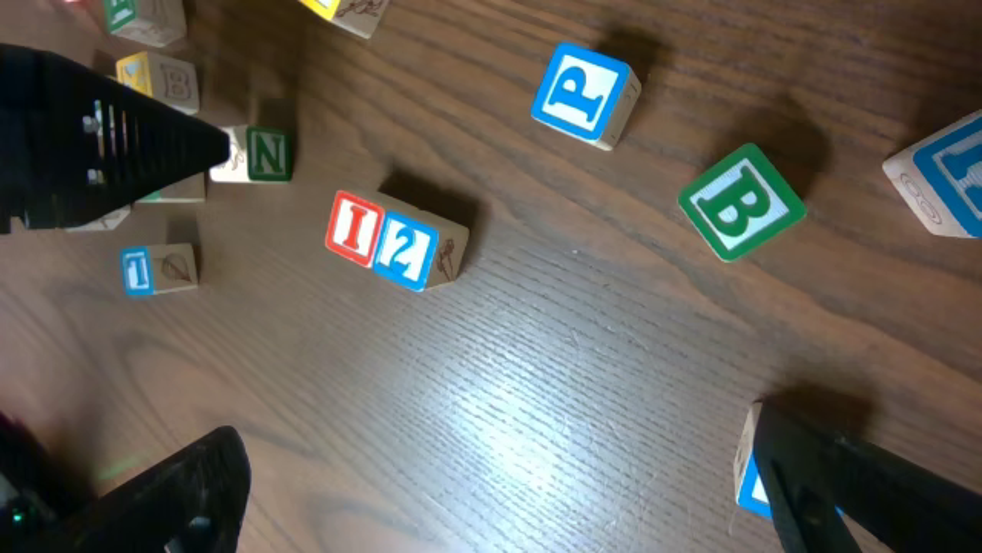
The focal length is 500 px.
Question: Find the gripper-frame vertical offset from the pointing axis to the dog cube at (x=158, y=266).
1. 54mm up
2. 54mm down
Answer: 2

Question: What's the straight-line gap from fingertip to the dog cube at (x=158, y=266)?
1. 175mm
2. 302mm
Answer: 2

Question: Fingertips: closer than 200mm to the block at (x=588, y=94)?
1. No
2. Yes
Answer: 2

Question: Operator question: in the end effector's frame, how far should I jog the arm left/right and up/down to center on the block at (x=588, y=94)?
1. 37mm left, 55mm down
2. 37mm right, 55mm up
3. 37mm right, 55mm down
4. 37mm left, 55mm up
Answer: 2

